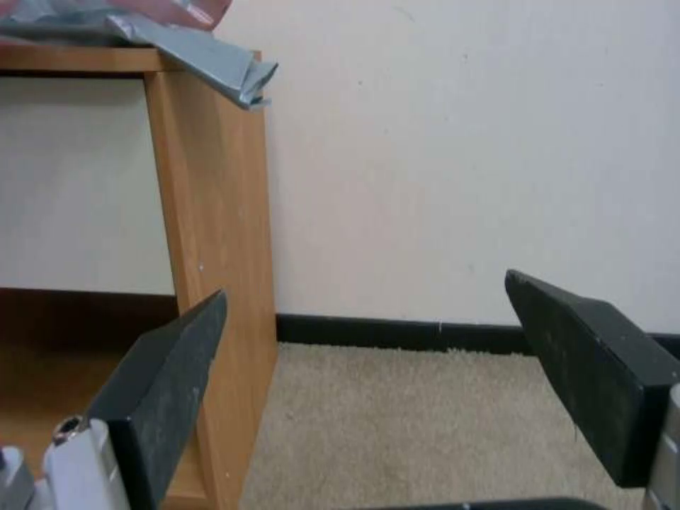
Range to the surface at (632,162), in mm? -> Maybe 680 mm.
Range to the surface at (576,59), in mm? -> Maybe 626 mm.
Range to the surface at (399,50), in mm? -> Maybe 625 mm.
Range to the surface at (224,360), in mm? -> Maybe 441 mm.
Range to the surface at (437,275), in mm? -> Maybe 765 mm.
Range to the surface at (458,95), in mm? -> Maybe 647 mm.
